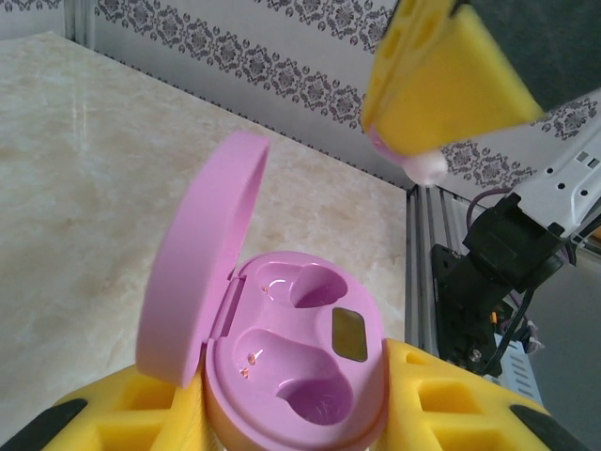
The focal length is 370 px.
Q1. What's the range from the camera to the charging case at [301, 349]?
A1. 80mm

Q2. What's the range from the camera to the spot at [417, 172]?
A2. 111mm

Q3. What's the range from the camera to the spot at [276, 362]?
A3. 79mm

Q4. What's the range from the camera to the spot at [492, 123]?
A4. 94mm

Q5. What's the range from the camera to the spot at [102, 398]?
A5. 62mm

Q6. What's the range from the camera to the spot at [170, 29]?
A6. 685mm

